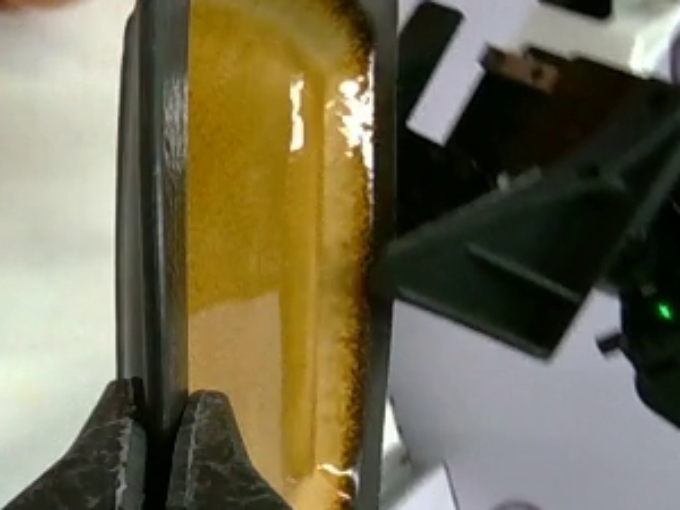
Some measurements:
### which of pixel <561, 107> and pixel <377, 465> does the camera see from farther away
Pixel <561, 107> is deeper.

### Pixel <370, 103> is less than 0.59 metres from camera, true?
Yep.

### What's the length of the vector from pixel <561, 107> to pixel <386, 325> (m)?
It comes to 0.116 metres.

